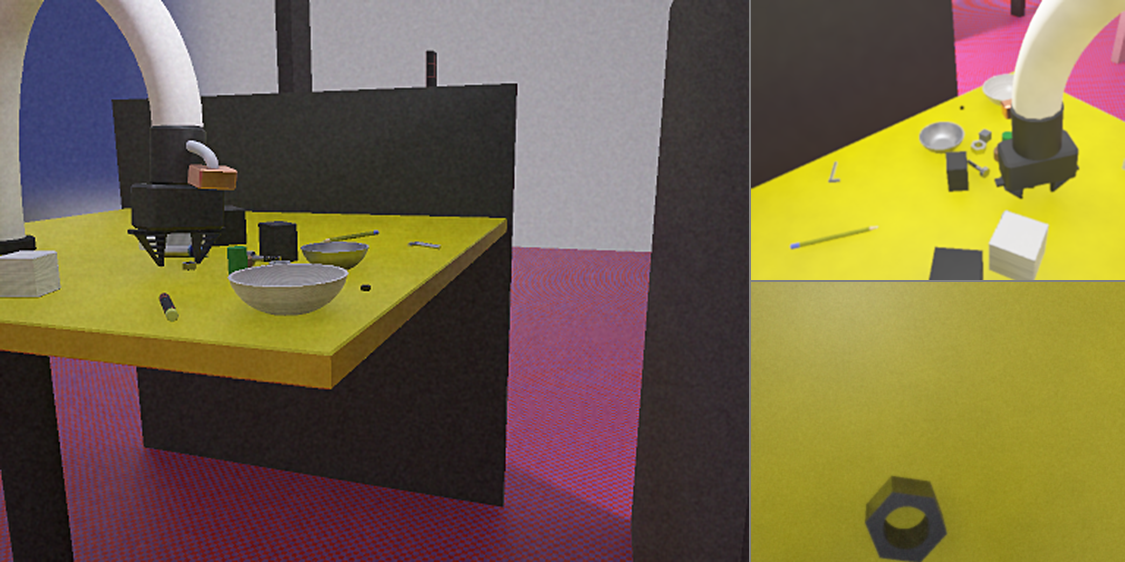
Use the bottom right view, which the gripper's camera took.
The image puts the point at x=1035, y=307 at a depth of 10.5 cm.
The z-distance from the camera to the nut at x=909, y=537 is 11.5 cm.
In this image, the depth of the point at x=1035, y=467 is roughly 11.7 cm.
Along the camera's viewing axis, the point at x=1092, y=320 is 10.7 cm out.
